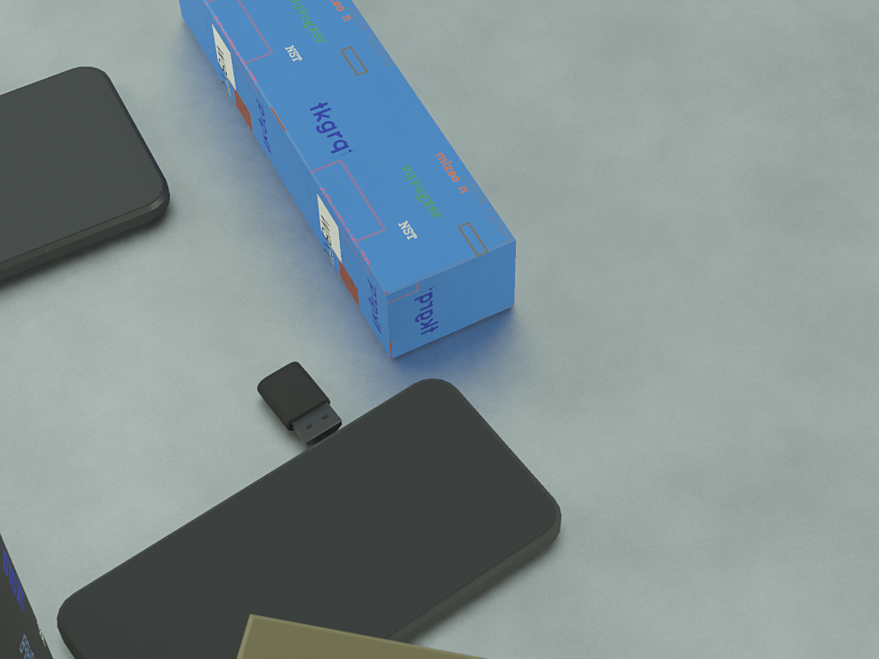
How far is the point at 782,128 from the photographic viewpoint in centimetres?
69.9

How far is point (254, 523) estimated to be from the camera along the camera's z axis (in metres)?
0.598

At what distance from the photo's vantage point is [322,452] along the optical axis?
2.011 ft

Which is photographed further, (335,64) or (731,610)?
(335,64)

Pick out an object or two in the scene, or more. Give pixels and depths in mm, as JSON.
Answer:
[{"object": "plug", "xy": [300, 403], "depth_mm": 624}]

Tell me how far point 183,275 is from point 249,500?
10.0cm

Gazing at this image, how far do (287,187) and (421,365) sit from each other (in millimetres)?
90

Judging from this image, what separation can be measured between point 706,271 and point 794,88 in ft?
0.306

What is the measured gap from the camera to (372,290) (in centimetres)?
62.6

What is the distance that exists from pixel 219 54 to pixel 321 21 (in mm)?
44

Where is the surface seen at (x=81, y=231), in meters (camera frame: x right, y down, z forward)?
(-0.125, -0.034, 0.666)

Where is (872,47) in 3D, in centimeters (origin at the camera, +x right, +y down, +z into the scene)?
(16.4, -10.7, 72.1)

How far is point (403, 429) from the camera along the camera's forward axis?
617 millimetres

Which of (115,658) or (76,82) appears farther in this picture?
(76,82)

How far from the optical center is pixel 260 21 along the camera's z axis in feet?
2.234

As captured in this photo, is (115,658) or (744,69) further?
(744,69)

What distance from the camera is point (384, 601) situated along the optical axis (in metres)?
0.582

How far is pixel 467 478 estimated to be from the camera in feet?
1.990
